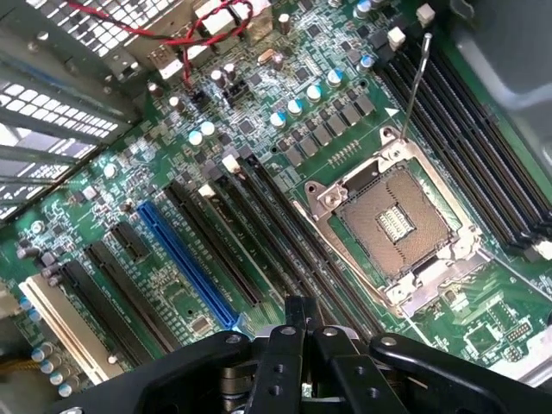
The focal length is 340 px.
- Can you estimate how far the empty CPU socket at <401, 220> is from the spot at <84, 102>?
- 18 cm
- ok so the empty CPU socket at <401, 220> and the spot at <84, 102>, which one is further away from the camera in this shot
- the empty CPU socket at <401, 220>
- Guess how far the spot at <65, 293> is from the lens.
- 21 cm
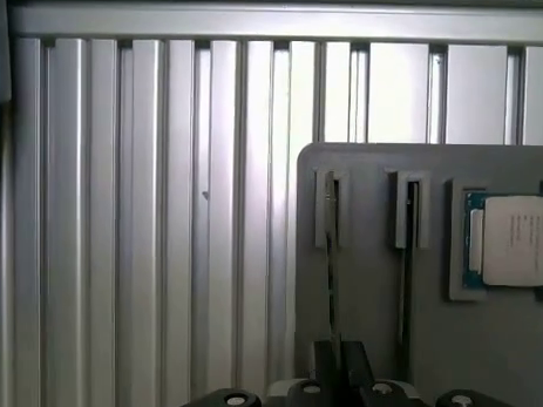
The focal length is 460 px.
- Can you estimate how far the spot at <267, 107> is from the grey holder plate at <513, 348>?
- 17 cm
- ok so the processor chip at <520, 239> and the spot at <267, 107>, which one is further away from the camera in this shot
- the spot at <267, 107>
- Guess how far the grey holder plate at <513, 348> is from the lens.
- 22 cm
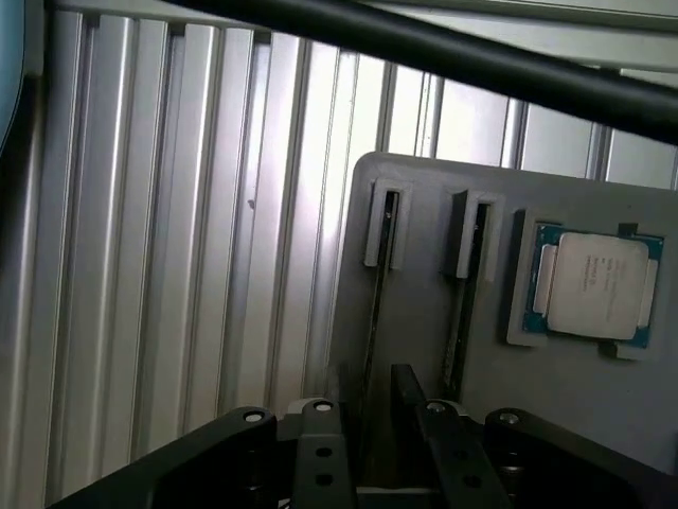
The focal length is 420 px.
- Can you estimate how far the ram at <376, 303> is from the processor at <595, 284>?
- 9 cm
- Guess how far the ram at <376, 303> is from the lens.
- 17 cm
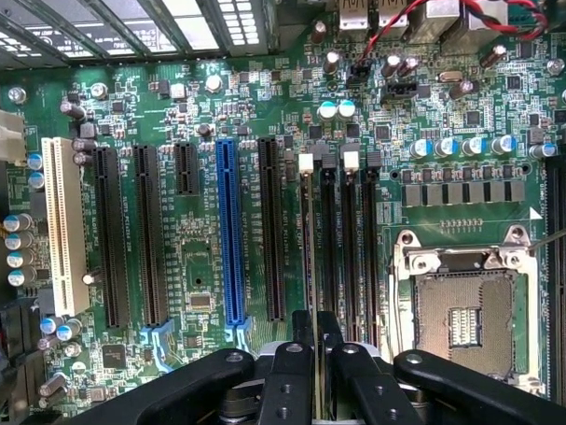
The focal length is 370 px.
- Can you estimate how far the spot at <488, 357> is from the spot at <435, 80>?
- 14 cm
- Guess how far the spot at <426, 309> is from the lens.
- 19 cm
